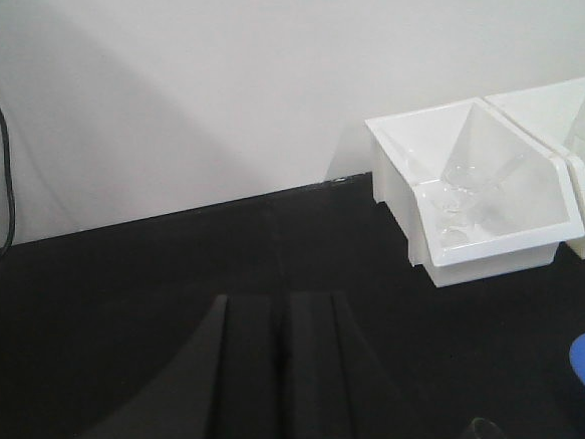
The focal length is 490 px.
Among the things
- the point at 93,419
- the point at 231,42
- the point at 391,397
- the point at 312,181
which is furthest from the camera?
the point at 312,181

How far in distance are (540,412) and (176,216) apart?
1.711ft

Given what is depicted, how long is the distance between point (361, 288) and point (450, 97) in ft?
1.079

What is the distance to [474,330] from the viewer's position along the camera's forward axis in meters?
0.493

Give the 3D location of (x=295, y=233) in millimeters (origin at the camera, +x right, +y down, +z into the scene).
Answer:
(4, 19, 661)

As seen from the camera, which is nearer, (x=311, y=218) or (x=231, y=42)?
(x=231, y=42)

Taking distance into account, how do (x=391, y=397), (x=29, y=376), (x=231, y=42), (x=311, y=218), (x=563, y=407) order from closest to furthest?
(x=391, y=397) → (x=563, y=407) → (x=29, y=376) → (x=231, y=42) → (x=311, y=218)

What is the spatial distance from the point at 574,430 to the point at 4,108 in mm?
708

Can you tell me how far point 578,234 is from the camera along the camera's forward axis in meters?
0.496

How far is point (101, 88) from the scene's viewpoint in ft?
2.084

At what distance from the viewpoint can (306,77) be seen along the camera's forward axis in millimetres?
665

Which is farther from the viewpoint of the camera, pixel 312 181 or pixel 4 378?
pixel 312 181

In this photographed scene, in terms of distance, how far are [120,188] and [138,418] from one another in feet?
2.258

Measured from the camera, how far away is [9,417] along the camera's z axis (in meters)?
0.489

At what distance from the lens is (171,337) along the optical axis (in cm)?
54.4

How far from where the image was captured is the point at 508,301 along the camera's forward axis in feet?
1.692

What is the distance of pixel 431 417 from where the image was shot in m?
0.429

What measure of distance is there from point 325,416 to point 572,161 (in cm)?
51.8

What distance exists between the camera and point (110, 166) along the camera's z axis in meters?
0.696

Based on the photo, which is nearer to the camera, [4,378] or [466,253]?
[466,253]

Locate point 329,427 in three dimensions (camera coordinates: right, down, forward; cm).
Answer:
(0.5, 3.0, 7.3)

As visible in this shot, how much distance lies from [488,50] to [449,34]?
0.211ft

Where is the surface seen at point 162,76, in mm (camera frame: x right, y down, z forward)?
(-170, -186, 638)
